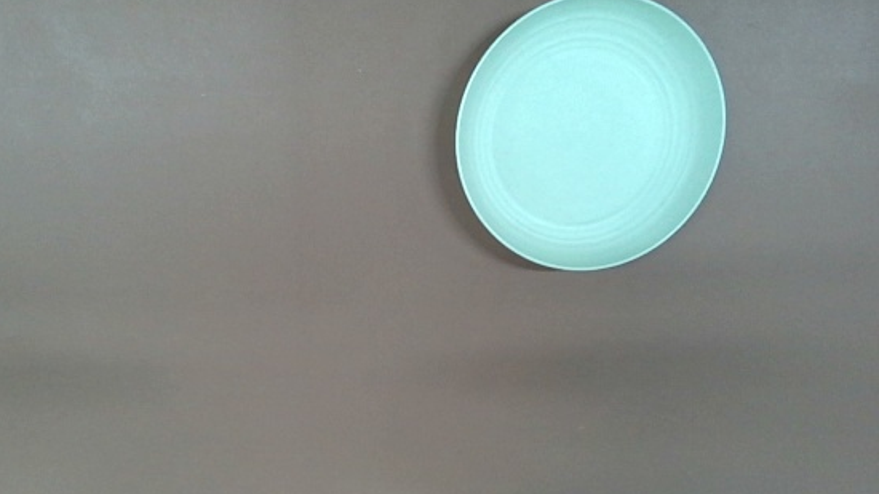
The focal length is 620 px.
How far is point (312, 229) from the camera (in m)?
0.552
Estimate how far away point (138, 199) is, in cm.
54.4
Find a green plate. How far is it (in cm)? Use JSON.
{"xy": [593, 119], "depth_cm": 52.4}
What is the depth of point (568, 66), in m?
0.512
